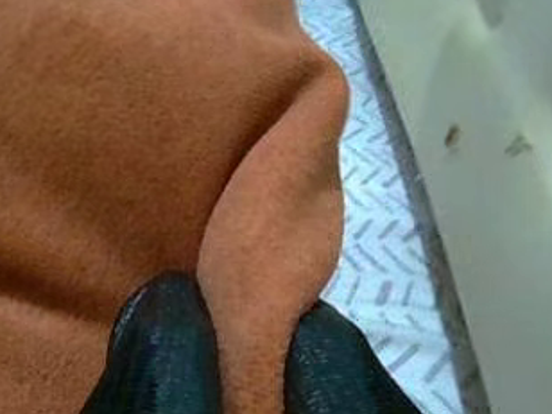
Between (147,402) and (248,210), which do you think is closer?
(147,402)

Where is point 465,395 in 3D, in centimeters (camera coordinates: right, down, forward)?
(10.1, 10.2, 40.1)

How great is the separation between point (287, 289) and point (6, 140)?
0.150ft

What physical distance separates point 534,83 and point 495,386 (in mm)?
151

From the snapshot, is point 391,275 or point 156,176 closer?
point 156,176

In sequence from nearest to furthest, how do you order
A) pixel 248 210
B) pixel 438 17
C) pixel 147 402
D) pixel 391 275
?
pixel 147 402, pixel 248 210, pixel 391 275, pixel 438 17

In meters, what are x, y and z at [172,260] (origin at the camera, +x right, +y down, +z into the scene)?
(-0.015, 0.008, 0.102)

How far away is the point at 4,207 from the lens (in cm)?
9.8

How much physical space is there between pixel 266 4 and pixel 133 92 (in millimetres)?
31

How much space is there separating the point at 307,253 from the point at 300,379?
0.066ft

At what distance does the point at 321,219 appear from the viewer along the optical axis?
98 millimetres

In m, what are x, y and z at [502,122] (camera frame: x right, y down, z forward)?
(0.119, -0.044, 0.410)

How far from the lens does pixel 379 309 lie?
44.3 cm

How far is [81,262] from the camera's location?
0.328 ft

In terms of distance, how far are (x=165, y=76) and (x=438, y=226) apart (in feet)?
1.298

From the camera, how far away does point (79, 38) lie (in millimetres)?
102

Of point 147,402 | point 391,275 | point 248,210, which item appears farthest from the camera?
point 391,275

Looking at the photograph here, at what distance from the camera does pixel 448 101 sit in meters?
0.501

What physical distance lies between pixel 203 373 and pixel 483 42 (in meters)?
0.427

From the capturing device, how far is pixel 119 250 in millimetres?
101

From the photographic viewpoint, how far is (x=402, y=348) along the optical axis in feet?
1.378

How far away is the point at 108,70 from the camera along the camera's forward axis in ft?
0.334
